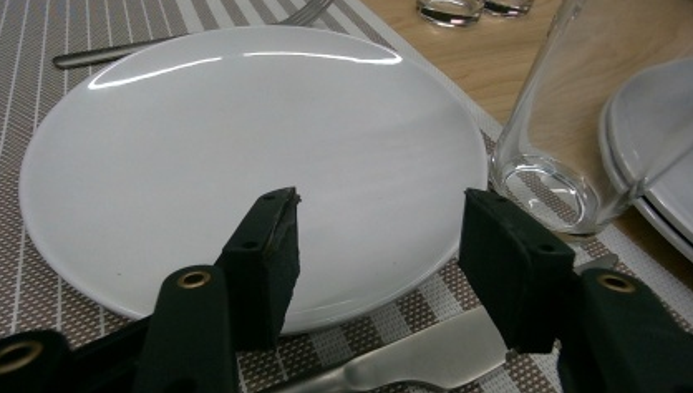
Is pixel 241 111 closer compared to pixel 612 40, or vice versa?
pixel 612 40

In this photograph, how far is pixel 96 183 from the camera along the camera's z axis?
0.492 ft

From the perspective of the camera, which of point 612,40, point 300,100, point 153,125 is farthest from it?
point 300,100

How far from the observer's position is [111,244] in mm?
131

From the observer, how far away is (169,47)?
20.7cm

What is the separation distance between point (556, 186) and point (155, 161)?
0.173 m

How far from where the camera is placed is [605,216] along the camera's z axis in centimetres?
14.3

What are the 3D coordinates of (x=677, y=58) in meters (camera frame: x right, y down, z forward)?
(0.091, -0.038, 0.098)

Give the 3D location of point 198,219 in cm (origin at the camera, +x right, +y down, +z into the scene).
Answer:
(-6.1, 0.9, 14.6)

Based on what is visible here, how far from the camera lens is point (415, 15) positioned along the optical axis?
12.24 inches

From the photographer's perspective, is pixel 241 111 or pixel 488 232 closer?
pixel 488 232

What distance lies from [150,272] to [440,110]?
0.158 metres

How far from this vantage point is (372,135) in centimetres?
19.1

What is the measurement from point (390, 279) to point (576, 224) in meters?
0.085

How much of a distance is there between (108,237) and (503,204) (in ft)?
0.445

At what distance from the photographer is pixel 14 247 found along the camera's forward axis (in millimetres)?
137

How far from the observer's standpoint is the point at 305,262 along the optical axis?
13.8 centimetres

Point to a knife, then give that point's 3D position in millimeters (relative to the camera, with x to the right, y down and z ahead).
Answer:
[408, 363], at (20, 54, 116)
